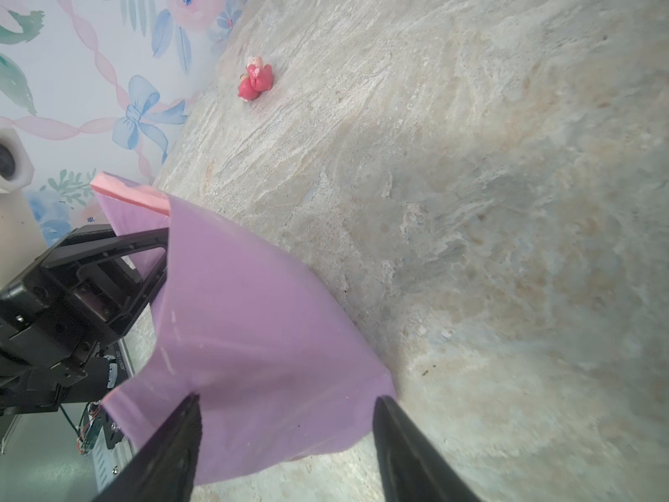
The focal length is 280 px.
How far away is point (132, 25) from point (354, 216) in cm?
60.0

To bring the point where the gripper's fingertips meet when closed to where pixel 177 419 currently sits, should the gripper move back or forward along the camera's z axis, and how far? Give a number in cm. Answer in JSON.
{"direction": "back", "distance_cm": 1.9}

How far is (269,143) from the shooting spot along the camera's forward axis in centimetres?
38.6

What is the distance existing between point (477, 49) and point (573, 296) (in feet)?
0.684

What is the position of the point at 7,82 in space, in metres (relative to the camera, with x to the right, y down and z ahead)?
(-0.545, -0.267, 0.385)

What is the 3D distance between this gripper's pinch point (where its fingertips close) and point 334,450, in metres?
0.134

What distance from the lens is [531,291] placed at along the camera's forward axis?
7.94 inches

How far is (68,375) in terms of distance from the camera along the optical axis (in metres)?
0.151

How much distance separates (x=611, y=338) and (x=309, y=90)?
363 mm

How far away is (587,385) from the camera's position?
17.8 cm

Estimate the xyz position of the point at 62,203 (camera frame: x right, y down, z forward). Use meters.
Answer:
(-0.561, -0.093, 0.496)

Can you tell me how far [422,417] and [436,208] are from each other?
0.147 metres

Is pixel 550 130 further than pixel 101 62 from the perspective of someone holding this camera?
No

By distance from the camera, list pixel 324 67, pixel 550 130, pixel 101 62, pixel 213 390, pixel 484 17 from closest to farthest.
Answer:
pixel 213 390, pixel 550 130, pixel 484 17, pixel 324 67, pixel 101 62

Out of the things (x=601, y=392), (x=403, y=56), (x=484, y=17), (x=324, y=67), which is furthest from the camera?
(x=324, y=67)

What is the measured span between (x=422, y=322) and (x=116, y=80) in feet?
2.231

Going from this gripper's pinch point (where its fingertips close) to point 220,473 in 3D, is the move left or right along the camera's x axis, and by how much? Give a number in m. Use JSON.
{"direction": "left", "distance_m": 0.027}

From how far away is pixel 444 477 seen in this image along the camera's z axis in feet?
0.215

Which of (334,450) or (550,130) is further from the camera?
(550,130)

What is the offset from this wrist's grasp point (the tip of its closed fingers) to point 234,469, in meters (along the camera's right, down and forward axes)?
(-0.024, 0.033, 0.016)

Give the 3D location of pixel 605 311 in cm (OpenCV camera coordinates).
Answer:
(14.7, 3.1, 18.4)

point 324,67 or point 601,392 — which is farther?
point 324,67

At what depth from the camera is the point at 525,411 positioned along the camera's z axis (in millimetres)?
185

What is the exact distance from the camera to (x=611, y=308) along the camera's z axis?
0.602ft

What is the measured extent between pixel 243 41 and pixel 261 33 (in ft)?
0.177

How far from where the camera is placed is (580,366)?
181mm

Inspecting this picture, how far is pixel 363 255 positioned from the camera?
10.40 inches
